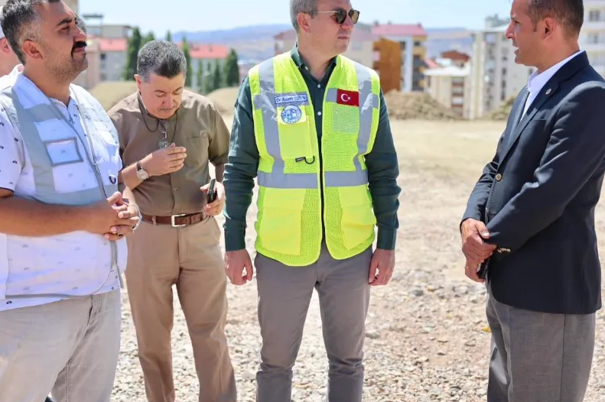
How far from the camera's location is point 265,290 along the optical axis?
3494mm

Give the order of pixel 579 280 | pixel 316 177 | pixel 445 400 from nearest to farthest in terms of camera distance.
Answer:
pixel 579 280
pixel 316 177
pixel 445 400

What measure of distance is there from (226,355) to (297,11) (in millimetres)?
1832

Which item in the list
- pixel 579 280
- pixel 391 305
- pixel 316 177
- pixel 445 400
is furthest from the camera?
pixel 391 305

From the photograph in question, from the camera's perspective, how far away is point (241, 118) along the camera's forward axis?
3.47m

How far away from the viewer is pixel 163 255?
3.81 m

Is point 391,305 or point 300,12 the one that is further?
point 391,305

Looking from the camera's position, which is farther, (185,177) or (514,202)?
(185,177)

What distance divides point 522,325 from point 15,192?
1963 mm

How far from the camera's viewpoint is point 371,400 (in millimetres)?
4551

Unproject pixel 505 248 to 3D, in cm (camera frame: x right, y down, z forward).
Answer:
(79, 19, 298)

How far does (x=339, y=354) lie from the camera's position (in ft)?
11.7

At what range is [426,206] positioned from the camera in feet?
39.6

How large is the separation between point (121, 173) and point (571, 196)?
187 cm

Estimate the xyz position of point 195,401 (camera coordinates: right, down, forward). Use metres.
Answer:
(-0.64, 1.19, 4.49)

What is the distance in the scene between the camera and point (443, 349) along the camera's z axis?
5437 mm

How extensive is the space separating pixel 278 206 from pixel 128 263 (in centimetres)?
94

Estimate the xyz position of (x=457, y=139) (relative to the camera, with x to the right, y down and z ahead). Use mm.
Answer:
(4578, -1820, 22427)

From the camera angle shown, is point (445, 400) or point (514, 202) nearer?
point (514, 202)

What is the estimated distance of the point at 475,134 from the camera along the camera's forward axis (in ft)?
82.6

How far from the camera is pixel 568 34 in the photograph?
297 centimetres

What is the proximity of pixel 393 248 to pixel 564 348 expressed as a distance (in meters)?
0.94

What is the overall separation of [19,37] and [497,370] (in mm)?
2369
